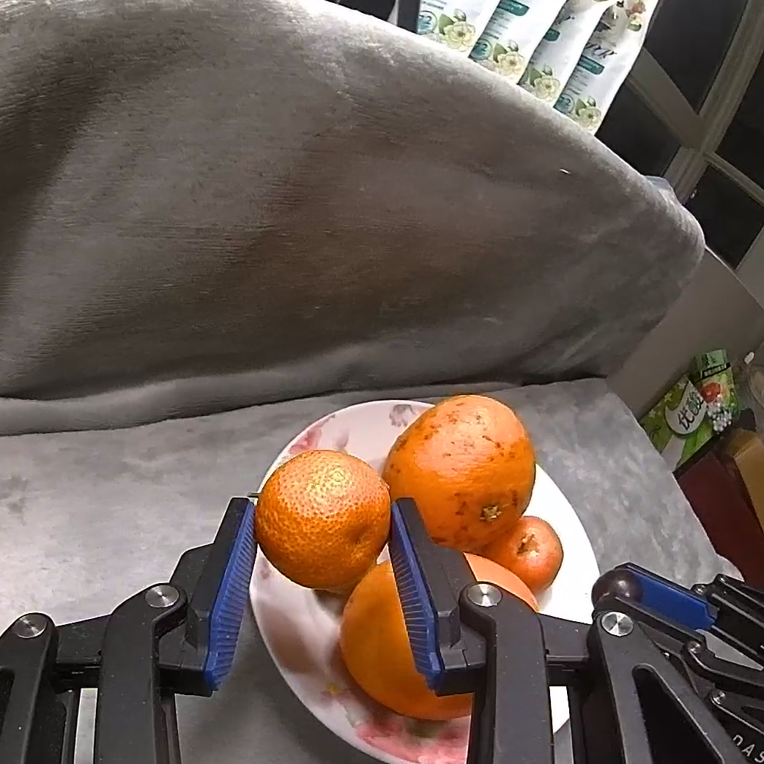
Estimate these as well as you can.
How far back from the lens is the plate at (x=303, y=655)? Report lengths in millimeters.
About 137 mm
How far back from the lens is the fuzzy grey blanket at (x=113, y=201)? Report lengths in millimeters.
About 134 mm
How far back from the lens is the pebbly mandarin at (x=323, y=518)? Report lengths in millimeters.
About 102 mm
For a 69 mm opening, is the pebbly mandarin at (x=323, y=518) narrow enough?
Yes
